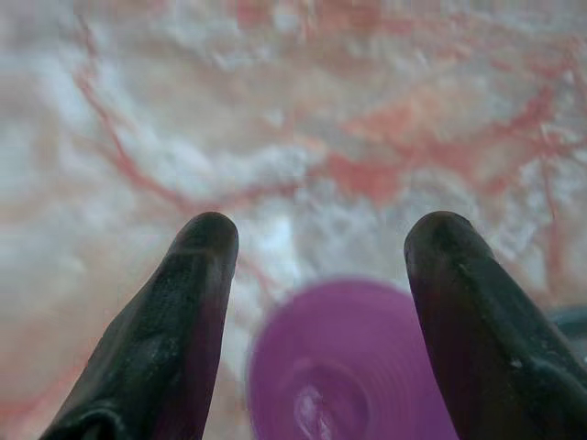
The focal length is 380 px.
Query: What distance separates the cup near column 353, row 368 from the camera? Answer in a sentence.
Result: The estimated depth of the cup near column 353, row 368 from the camera is 19.5 centimeters.
Query: What distance separates the spot at pixel column 240, row 198 from the camera? Answer in a sentence.
Result: The estimated depth of the spot at pixel column 240, row 198 from the camera is 24.8 centimeters.
Query: What distance separates the spot at pixel column 492, row 49 from the camera? Answer in a sentence.
Result: The estimated depth of the spot at pixel column 492, row 49 from the camera is 38.8 centimeters.
Query: What distance separates the spot at pixel column 171, row 55 from the camera? Answer in a sentence.
Result: The estimated depth of the spot at pixel column 171, row 55 from the camera is 32.8 centimeters.
Query: What distance separates the spot at pixel column 459, row 153 from the camera? Answer in a sentence.
Result: The estimated depth of the spot at pixel column 459, row 153 from the camera is 31.0 centimeters.
Query: What distance separates the spot at pixel column 223, row 234 from the camera? Answer in a sentence.
Result: The estimated depth of the spot at pixel column 223, row 234 from the camera is 9.2 centimeters.
